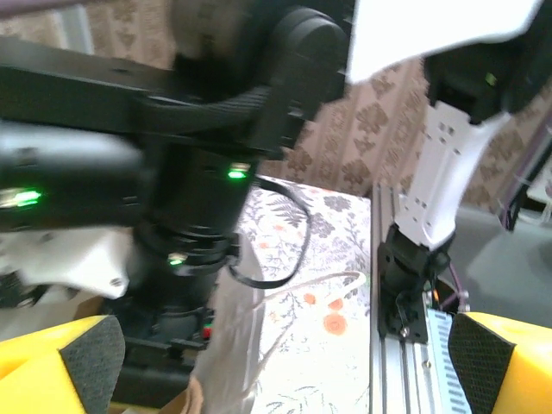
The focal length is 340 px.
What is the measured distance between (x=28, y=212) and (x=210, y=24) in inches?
3.79

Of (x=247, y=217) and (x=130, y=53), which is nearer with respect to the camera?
(x=247, y=217)

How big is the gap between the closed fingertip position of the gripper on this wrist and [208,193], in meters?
0.088

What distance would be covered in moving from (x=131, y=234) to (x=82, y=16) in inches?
30.38

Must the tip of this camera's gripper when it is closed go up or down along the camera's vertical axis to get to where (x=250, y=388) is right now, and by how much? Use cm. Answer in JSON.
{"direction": "down", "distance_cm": 7.9}

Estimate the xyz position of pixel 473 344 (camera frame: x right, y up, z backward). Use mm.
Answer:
(49, -34, -83)

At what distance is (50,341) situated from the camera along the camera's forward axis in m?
0.075

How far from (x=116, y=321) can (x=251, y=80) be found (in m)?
0.097

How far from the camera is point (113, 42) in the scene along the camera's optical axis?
75.2 cm

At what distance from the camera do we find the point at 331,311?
515 millimetres

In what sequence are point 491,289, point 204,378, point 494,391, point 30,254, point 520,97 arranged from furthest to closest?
point 491,289 → point 520,97 → point 204,378 → point 30,254 → point 494,391

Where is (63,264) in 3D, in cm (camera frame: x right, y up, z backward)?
(-11.8, -3.1, -18.3)

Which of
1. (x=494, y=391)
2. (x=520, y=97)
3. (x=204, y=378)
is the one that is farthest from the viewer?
(x=520, y=97)

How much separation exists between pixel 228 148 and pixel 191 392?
0.169m

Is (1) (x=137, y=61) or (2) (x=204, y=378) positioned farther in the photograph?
(1) (x=137, y=61)

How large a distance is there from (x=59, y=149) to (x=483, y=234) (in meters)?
0.793

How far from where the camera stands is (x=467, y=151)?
33.8 cm

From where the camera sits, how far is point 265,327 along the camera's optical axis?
0.480m

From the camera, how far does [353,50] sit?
160 millimetres

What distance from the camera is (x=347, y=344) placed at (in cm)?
47.5

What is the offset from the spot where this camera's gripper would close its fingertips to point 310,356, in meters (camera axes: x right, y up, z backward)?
(0.042, -0.168, -0.361)

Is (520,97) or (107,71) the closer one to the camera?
(107,71)

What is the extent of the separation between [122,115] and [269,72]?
0.188 ft

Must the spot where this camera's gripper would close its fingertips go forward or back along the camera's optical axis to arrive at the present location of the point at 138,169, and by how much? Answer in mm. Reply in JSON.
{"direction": "forward", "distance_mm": 41}

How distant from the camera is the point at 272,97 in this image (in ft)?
0.428

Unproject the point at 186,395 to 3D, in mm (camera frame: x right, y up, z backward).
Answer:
(-60, -121, -215)

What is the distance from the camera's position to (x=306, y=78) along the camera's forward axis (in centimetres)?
13.3
